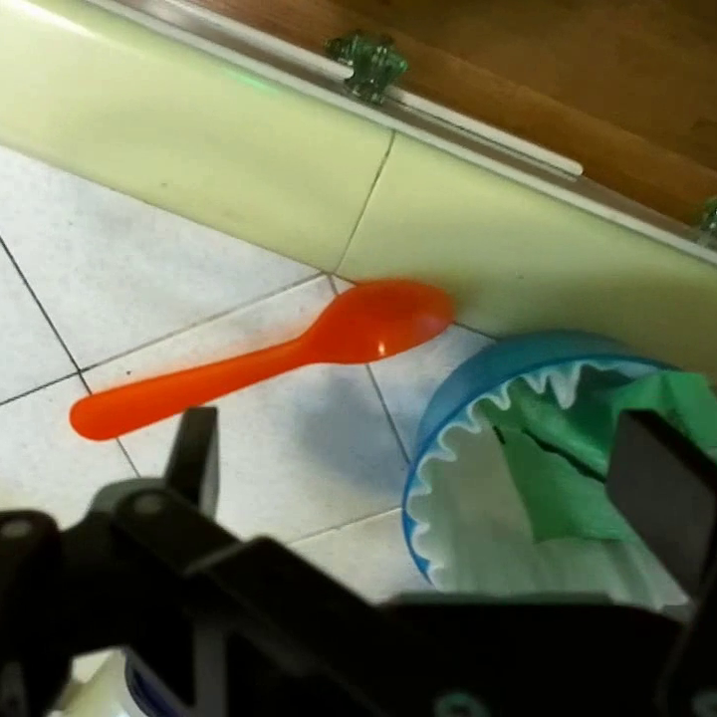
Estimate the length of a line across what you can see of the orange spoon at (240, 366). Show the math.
Actual size: about 15.8 cm
Opposite edges: (70, 425), (449, 294)
Size in the image = sqrt((449 - 70)^2 + (425 - 294)^2) = 401 px
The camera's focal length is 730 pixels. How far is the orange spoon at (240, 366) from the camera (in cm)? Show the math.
Depth = focal length * actual size / size in the image = 730 * 15.8 / 401 = 28.8 cm
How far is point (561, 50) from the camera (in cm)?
111.1
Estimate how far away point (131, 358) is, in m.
0.290
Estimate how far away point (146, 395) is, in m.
0.292
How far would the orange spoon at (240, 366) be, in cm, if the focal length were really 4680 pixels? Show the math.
Depth = focal length * actual size / size in the image = 4680 * 15.8 / 401 = 184.4 cm
